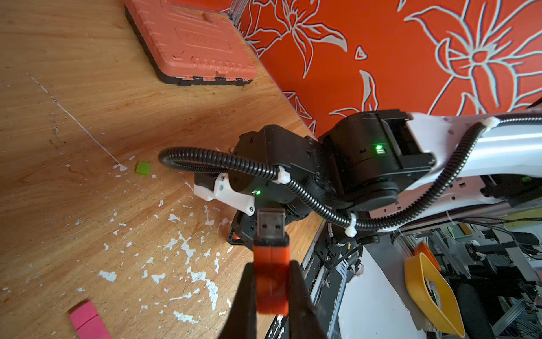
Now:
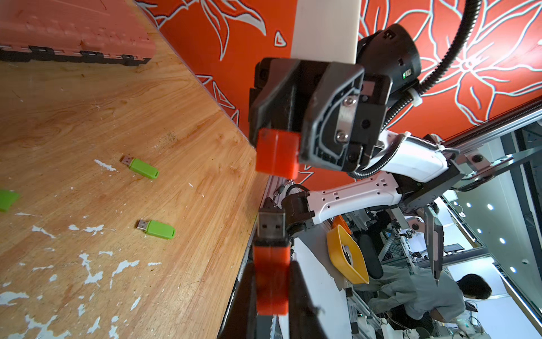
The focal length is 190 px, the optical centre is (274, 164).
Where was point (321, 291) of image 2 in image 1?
[391, 319]
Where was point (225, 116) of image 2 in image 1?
[303, 125]
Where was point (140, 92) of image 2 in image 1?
[243, 104]
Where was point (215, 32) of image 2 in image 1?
[301, 55]
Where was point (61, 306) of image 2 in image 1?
[193, 233]
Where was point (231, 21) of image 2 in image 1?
[315, 44]
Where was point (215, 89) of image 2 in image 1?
[297, 102]
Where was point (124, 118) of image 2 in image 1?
[233, 122]
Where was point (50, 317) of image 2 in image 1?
[188, 236]
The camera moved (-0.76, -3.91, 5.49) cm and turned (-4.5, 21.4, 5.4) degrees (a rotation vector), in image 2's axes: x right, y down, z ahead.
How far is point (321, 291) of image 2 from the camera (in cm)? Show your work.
Same point in image 1: (391, 319)
Lens distortion: small, but non-square pixels can throw off triangulation
Estimated depth ≈ 60.0 cm
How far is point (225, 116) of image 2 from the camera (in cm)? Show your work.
Same point in image 1: (303, 125)
Lens distortion: small
Corrected for the turn = (303, 125) rotated by (4.5, -21.4, -5.4) degrees = (226, 109)
Parallax in y = 109 - 116 = -7 px, too small to triangulate
Estimated depth ≈ 61.7 cm
